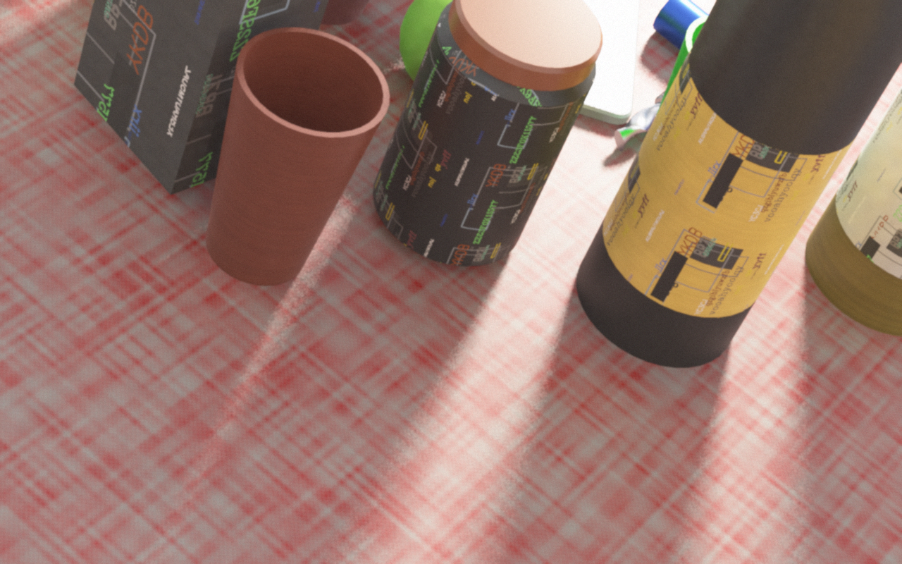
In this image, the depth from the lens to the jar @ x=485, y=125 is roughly ninety-nine centimetres.
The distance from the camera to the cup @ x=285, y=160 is ninety-five centimetres.
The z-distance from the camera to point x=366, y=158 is one hundred ten centimetres.
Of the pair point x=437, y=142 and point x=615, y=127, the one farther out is point x=615, y=127.
